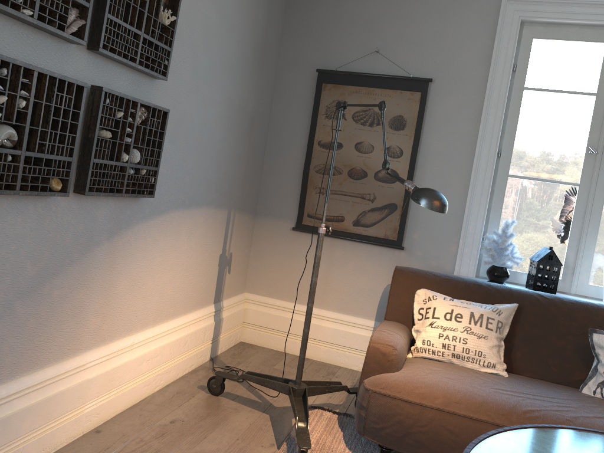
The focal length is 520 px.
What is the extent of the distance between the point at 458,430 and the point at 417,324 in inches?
27.2

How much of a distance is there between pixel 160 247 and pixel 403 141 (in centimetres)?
173

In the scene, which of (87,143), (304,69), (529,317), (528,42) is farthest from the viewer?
(304,69)

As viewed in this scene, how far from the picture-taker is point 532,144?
3.31m

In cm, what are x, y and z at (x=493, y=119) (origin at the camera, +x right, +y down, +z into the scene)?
(122, -66, 332)

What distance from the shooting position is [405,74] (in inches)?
137

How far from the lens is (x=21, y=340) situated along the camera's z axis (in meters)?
1.88

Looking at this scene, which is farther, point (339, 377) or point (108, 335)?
point (339, 377)

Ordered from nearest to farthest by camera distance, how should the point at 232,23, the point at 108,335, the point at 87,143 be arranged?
the point at 87,143, the point at 108,335, the point at 232,23

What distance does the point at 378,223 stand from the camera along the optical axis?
353 cm

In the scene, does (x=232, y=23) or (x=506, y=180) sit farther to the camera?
(x=506, y=180)

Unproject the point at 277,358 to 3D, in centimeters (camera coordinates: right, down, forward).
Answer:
(-17, 93, 358)

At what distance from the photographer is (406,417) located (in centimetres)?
221

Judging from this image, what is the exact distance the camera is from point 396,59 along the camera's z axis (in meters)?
3.50

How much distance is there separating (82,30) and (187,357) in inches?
75.1

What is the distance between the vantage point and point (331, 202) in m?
3.62

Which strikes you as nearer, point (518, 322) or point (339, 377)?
point (518, 322)

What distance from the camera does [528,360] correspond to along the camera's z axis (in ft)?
8.82

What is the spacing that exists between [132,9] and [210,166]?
1092 mm

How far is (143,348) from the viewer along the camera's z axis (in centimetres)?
262

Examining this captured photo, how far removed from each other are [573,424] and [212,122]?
2.28 meters

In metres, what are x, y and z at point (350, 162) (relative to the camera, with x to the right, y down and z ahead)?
(0.33, -0.41, 3.57)

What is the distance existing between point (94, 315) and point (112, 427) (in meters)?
0.53
